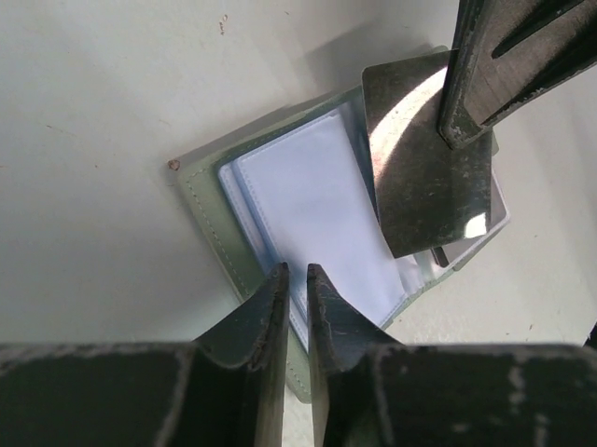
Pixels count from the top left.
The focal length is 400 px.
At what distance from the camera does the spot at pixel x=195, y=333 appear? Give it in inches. It's 5.6 inches away.
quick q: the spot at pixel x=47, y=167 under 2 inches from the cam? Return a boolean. False
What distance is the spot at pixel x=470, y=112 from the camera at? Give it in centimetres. I'd estimate 15.7 centimetres.
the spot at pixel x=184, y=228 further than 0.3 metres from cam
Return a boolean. False
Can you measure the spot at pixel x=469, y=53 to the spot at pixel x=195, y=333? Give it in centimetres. Straight line: 14.2 centimetres.
